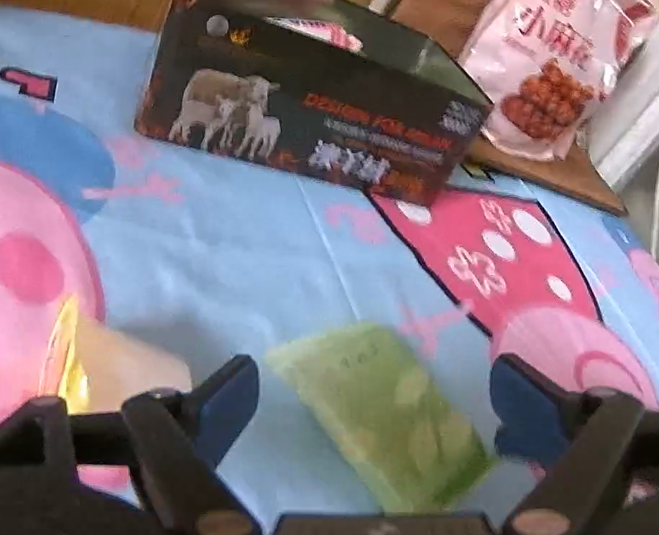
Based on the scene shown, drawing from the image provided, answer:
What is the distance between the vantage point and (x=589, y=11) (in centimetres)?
40.2

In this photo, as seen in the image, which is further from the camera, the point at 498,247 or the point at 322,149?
the point at 498,247

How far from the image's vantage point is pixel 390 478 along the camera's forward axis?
0.571 ft

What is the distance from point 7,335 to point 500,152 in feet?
1.44

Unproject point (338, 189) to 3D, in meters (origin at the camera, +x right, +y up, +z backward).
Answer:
(0.005, 0.046, -0.316)

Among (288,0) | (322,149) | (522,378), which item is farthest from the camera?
(288,0)

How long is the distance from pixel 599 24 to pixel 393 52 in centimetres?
21.7

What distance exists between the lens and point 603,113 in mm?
650

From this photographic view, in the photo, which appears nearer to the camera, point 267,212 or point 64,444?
point 64,444

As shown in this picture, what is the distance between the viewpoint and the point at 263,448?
0.598 ft

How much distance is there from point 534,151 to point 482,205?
0.560ft

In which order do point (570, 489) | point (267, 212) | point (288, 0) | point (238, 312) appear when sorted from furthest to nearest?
1. point (288, 0)
2. point (267, 212)
3. point (238, 312)
4. point (570, 489)

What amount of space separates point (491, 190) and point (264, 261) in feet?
0.80

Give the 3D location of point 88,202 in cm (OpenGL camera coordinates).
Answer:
(-10.8, 2.7, -21.9)

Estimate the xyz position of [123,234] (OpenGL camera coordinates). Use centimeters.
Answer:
(-8.9, 1.3, -21.8)

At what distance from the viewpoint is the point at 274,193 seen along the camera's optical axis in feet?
0.94

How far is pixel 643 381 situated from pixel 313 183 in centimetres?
26.6

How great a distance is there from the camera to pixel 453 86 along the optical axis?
13.56 inches

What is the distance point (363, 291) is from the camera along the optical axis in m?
0.26

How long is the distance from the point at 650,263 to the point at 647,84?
281 millimetres

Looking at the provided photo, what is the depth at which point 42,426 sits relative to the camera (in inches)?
3.15

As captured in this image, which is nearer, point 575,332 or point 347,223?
point 347,223

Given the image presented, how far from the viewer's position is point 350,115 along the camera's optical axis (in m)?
0.29
